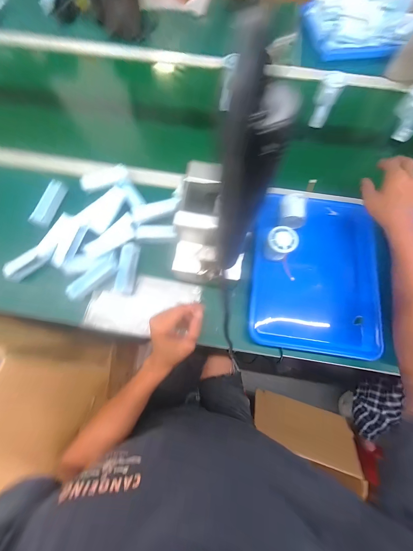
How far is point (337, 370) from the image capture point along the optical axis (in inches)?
37.84

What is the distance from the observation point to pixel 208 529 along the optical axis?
179 mm

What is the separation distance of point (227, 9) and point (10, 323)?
1.252 metres

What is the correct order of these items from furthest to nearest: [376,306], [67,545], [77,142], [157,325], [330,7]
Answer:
[77,142] > [330,7] > [376,306] > [157,325] > [67,545]

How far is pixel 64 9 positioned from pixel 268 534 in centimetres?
130.1

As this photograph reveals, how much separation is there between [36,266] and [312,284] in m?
0.641

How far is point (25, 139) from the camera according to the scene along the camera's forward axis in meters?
1.365

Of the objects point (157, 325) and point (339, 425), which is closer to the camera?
point (157, 325)

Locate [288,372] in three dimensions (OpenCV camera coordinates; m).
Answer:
(0.392, 0.459, 1.008)

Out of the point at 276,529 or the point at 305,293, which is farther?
the point at 305,293

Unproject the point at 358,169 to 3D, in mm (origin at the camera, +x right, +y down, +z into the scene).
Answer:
(393, -274, 548)

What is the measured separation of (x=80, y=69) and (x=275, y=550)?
2.113 metres

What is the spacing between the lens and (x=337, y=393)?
97.2 cm

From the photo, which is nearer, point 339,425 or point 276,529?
point 276,529

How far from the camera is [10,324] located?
1.405 feet

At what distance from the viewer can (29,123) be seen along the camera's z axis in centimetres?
133.1

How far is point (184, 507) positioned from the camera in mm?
199

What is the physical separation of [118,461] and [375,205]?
0.560 meters

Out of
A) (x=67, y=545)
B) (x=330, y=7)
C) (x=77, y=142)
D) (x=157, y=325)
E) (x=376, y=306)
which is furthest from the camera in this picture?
(x=77, y=142)

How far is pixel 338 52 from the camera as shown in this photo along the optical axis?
0.650 metres

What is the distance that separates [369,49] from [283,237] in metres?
0.728

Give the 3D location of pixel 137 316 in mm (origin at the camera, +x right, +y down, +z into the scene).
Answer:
(-145, 86, 446)

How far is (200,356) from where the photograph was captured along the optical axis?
565 mm
